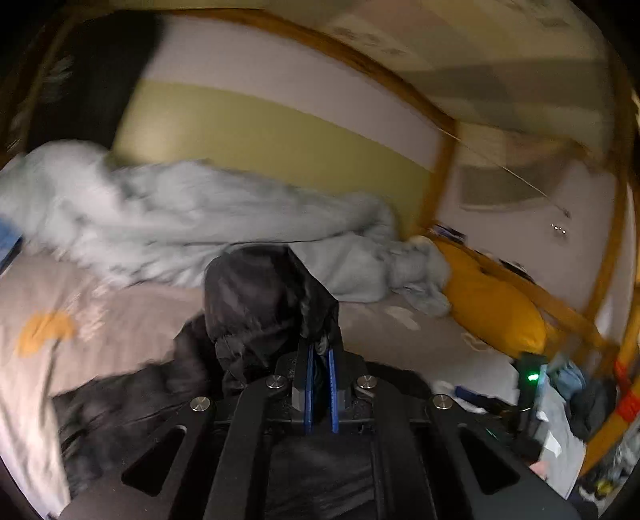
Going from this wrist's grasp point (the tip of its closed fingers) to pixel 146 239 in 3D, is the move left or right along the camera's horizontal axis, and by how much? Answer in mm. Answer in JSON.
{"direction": "left", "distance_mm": 382}

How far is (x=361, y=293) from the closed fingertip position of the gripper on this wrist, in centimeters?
61.8

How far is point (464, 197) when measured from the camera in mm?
1050

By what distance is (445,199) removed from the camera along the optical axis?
1.248 m

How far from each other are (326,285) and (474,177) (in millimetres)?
957

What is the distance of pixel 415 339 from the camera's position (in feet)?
1.992

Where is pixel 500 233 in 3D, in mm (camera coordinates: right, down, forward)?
(854, -171, 927)

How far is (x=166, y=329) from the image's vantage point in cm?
37.8

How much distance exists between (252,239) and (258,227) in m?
0.033

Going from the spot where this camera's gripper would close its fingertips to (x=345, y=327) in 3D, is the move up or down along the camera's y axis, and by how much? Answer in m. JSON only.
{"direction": "down", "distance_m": 0.103}

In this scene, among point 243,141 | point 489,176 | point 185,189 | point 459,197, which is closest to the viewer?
point 185,189

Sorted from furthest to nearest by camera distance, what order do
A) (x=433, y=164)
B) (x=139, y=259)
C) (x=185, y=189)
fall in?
1. (x=433, y=164)
2. (x=185, y=189)
3. (x=139, y=259)

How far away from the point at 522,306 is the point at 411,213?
33.13 inches

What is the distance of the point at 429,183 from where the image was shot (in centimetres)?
125.8

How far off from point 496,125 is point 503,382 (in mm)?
1077

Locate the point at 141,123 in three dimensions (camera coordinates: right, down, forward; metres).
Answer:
(-0.638, -0.526, 0.586)

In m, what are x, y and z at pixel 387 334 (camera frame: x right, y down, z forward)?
(0.173, 0.163, 0.595)

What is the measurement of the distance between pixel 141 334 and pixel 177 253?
210mm

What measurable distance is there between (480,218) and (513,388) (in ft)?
2.880

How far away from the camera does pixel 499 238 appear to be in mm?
933

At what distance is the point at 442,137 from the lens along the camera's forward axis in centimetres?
115.4

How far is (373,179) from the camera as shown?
110.1 centimetres

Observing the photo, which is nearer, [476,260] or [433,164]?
[476,260]

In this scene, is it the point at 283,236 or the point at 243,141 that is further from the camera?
the point at 243,141

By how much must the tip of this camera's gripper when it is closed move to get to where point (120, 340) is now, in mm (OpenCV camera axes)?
(-329, 82, 166)

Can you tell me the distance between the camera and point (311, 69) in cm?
75.9

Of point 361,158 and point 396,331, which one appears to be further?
point 361,158
